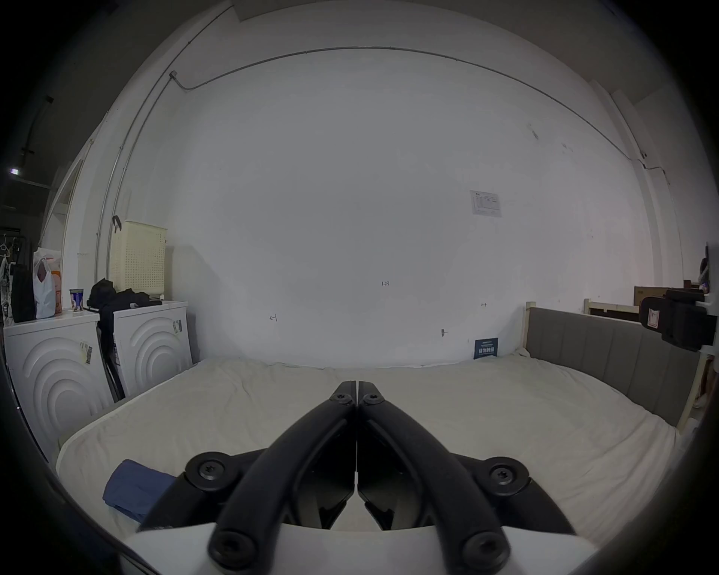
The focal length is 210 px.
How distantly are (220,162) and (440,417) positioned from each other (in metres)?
1.953

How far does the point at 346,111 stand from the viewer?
1.135 m

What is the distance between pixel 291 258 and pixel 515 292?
1419mm

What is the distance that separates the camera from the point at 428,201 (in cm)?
115.3

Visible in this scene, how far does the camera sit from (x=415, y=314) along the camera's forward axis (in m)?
1.165

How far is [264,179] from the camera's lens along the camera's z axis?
115.9 centimetres

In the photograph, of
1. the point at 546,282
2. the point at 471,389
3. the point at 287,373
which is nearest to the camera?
the point at 471,389

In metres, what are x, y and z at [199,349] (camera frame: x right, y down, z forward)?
(-1.124, 0.425, 1.187)

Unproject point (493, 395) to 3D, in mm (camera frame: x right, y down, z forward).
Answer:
(540, 430, 682)

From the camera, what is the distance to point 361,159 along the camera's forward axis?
1.150m

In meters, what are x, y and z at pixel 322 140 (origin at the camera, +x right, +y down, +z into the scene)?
(-0.239, -0.953, 1.146)

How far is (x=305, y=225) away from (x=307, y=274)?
282 millimetres

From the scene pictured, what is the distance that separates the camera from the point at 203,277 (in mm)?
1182

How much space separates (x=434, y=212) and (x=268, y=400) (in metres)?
1.265

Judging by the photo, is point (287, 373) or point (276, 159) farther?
point (276, 159)

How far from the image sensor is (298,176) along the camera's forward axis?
115.7cm

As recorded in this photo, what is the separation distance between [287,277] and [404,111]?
4.526 feet

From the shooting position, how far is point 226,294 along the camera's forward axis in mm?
1180

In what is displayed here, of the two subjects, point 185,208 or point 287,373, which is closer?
point 287,373

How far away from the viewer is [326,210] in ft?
3.810

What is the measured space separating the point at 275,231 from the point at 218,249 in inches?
16.93

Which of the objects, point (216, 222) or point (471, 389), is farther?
point (216, 222)

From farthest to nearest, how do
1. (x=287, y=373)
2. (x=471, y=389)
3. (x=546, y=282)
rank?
(x=546, y=282) > (x=287, y=373) > (x=471, y=389)
